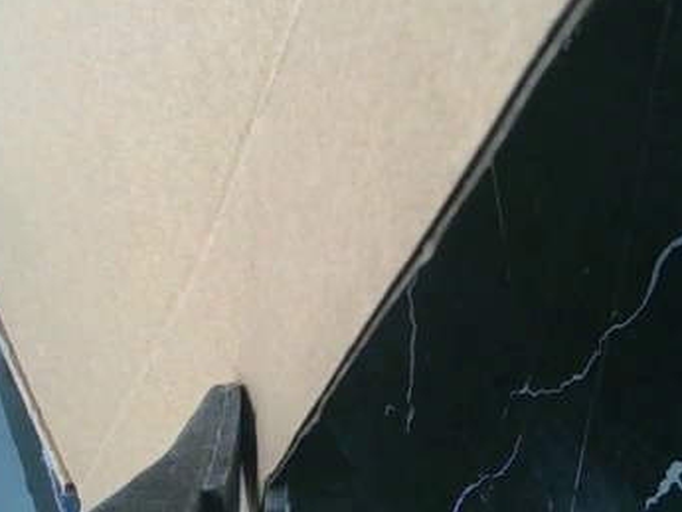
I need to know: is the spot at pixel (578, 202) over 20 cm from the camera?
Nope

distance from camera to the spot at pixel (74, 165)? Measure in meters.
The camera is 0.200 m from the spot at pixel (74, 165).

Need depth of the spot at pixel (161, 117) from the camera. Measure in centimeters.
Estimated at 16.3 cm.

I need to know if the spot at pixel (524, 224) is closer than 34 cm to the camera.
Yep

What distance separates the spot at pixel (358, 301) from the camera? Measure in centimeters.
Roughly 11.8 cm.

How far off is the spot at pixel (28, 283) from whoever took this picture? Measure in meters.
0.238 m.

